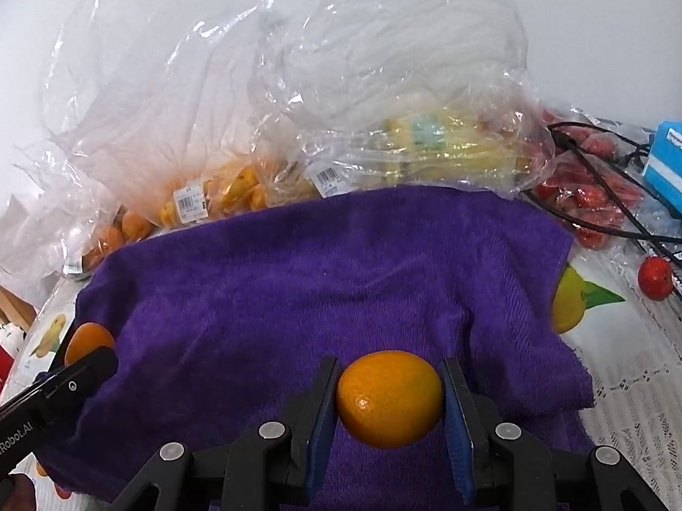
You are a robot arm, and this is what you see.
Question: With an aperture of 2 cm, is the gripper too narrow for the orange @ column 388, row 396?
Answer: Yep

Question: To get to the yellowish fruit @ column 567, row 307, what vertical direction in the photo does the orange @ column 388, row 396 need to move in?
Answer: up

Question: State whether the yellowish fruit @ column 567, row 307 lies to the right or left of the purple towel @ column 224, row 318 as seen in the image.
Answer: right

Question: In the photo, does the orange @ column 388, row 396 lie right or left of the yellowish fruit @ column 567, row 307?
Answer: left

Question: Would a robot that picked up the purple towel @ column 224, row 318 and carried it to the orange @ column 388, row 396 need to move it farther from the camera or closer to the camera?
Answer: closer

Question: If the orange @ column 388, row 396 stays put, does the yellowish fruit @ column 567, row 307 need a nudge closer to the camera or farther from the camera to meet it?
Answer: closer

